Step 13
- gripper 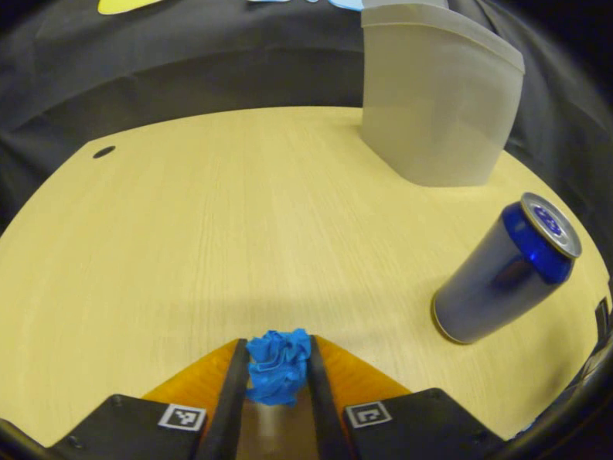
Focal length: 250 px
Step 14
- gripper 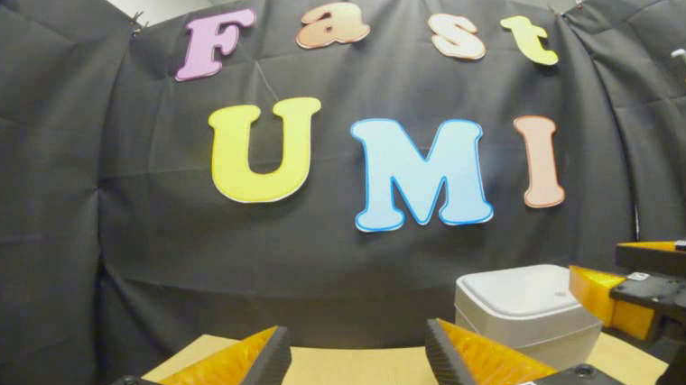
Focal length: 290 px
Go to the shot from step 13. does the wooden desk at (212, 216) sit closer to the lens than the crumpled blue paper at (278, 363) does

no

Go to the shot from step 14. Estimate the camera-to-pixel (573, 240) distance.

0.736 metres

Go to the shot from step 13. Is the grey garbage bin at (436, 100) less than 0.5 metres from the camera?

yes

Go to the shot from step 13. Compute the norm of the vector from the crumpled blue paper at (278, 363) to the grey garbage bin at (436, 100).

0.322 metres

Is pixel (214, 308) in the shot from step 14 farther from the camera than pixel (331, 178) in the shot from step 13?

yes

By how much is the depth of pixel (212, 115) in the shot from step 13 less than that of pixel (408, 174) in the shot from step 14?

0.236 metres

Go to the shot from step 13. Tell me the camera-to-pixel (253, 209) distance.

0.251 metres

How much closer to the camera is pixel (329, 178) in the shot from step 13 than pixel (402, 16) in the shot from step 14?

0.563 metres

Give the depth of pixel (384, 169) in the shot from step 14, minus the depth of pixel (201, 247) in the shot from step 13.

0.558 metres

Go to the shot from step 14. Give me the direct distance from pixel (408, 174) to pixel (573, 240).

0.649 metres

